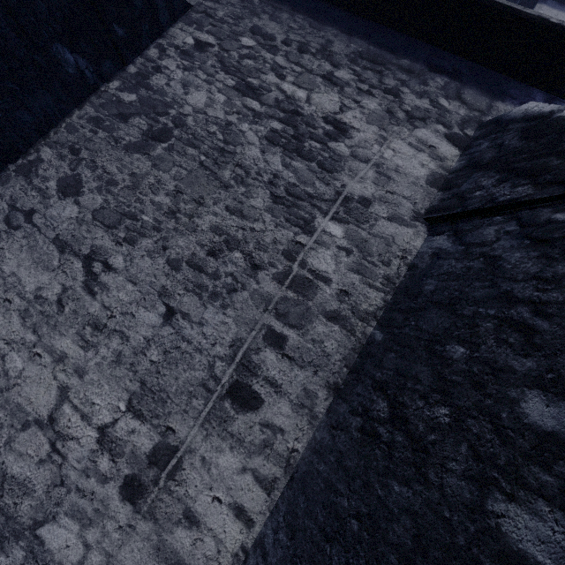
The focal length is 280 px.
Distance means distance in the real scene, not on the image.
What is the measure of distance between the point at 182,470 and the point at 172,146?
287cm

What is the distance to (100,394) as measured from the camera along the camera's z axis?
7.10 feet

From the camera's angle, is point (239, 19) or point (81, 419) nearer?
point (81, 419)

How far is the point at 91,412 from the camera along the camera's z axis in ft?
6.98

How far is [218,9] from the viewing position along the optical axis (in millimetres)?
3451

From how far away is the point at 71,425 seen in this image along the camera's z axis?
210 cm

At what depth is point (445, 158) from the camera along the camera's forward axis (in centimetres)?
278

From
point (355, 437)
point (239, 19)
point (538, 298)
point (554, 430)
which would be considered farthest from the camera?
point (239, 19)

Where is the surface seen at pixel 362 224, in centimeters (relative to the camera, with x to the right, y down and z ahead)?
(73, -53, 257)

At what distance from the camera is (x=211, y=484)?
1.98 metres

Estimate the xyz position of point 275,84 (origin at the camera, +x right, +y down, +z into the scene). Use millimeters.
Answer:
(-72, -2164, 3084)

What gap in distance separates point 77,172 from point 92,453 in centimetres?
250

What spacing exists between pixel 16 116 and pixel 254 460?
3.68m

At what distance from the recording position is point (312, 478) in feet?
6.09

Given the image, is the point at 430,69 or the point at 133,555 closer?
the point at 133,555

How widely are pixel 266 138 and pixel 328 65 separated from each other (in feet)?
3.97

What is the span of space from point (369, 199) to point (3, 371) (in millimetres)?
3377

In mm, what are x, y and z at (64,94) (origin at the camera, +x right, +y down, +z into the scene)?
(-2201, -1906, 2857)

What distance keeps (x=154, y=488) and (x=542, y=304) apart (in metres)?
2.66

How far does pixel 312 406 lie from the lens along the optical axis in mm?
2127

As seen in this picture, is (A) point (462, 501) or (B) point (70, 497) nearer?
(A) point (462, 501)

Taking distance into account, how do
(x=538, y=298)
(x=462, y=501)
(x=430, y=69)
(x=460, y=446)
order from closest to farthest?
(x=462, y=501)
(x=460, y=446)
(x=538, y=298)
(x=430, y=69)

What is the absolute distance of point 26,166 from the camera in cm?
279
